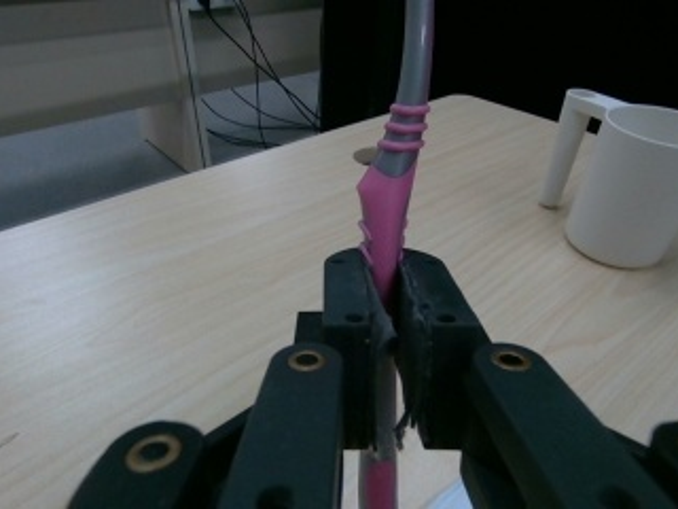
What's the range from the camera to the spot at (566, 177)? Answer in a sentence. Looking through the camera, the spot at (566, 177) is about 38.5 centimetres away.
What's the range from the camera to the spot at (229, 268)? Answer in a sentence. Looking through the camera, the spot at (229, 268) is about 32.5 centimetres away.
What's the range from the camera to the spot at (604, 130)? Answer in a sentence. Looking through the camera, the spot at (604, 130) is about 30.8 centimetres away.
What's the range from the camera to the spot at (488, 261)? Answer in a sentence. Looking through the camera, the spot at (488, 261) is about 33.9 centimetres away.
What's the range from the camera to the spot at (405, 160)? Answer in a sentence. Looking through the camera, the spot at (405, 160) is about 9.1 centimetres away.
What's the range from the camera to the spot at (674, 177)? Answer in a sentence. Looking through the camera, the spot at (674, 177) is about 28.4 centimetres away.
